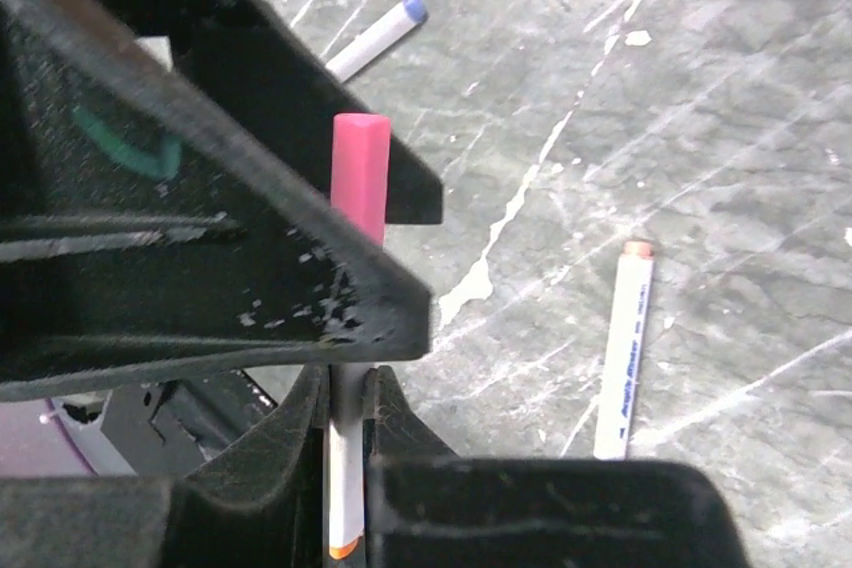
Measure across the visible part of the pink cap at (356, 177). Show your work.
Real size: about 1.2 cm
Edge pixels: (332, 176), (387, 179)
Size in pixels = sqrt((387 - 332)^2 + (179 - 176)^2) = 55 px
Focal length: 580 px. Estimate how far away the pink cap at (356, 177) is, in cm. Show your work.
Distance = focal length * real size / size in pixels = 580 * 1.2 / 55 = 12.7 cm
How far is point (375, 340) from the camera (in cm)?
10.0
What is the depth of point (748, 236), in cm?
22.1
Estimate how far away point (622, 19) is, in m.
0.241
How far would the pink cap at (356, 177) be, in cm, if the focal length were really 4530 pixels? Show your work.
Distance = focal length * real size / size in pixels = 4530 * 1.2 / 55 = 98.8 cm
